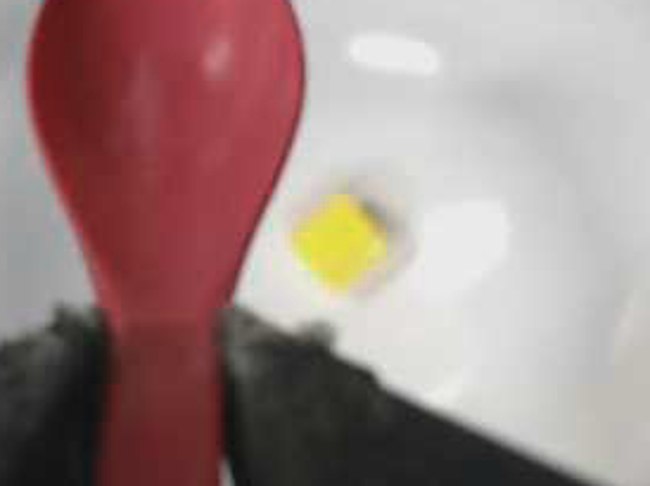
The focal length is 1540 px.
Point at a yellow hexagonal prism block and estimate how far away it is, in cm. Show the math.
Location: (340, 238)
Opposite edges: (311, 276), (375, 212)
Size in the image = √((375 - 311)² + (276 - 212)²) = 91 px
True size ≈ 1.8 cm
Distance = focal length × true size / size in the image = 1540 × 1.8 / 91 = 30.5 cm
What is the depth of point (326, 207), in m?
0.297
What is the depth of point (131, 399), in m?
0.137
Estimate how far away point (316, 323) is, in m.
0.295
